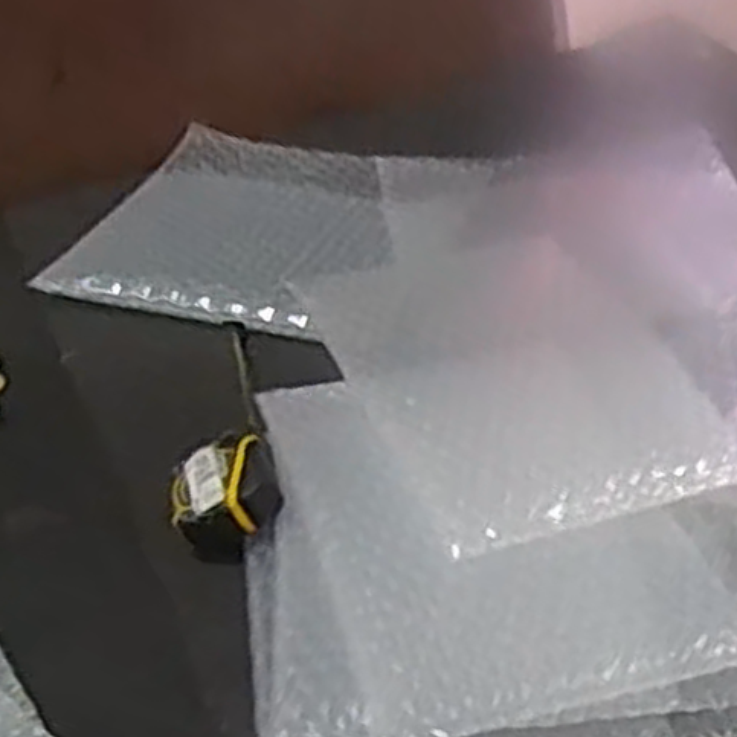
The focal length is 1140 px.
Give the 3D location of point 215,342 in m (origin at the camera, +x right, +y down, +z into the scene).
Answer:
(-0.094, -0.015, 0.721)

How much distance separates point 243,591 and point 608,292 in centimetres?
29.2

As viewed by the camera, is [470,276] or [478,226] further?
[478,226]

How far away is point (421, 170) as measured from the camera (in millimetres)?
878

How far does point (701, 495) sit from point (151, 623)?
0.933ft

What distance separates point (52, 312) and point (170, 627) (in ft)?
1.009

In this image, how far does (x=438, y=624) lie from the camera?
0.484 meters

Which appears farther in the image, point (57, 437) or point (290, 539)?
point (57, 437)

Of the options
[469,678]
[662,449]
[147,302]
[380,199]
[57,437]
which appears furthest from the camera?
[380,199]

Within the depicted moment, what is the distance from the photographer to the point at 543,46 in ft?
3.384

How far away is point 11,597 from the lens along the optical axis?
0.599 meters

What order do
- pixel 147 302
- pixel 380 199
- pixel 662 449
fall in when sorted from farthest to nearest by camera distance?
1. pixel 380 199
2. pixel 147 302
3. pixel 662 449

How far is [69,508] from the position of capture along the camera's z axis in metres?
0.633

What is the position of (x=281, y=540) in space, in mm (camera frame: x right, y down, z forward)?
(-43, 87, 568)

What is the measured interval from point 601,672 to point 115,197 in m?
0.594

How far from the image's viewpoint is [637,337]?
0.650 meters

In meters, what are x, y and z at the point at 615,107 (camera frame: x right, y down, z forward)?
(0.218, -0.227, 1.018)

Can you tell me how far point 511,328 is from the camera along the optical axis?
2.160 ft

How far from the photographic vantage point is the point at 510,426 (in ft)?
1.886

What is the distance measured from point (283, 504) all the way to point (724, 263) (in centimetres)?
33.1

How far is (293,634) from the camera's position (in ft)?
1.694

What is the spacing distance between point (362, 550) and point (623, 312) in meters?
0.245

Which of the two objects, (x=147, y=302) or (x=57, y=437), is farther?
(x=147, y=302)
